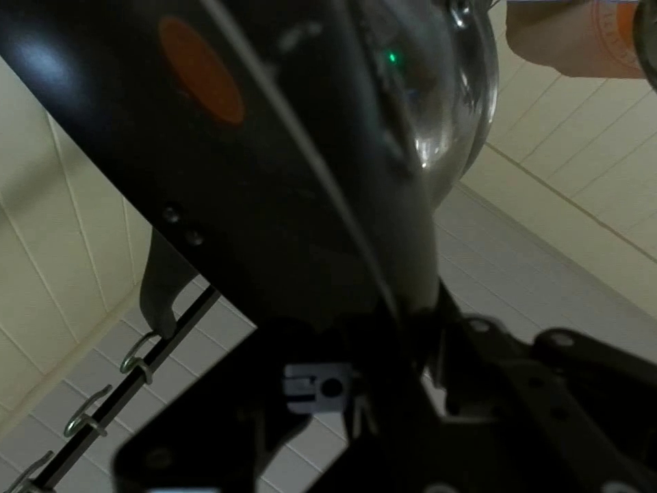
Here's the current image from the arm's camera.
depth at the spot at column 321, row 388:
12.4 cm
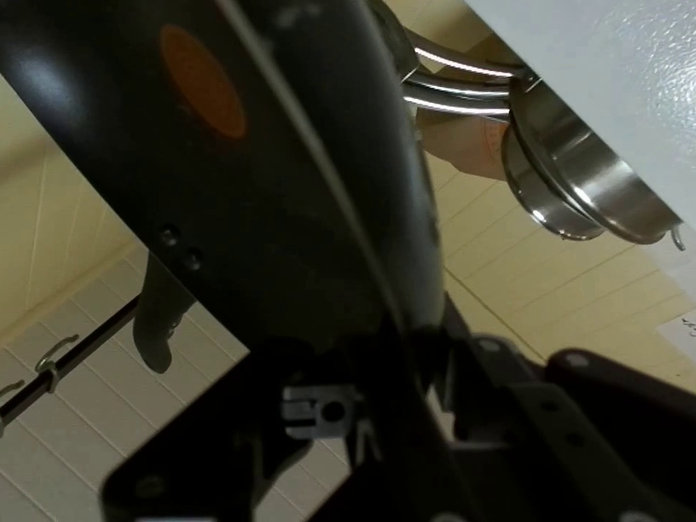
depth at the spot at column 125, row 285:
122.5 cm
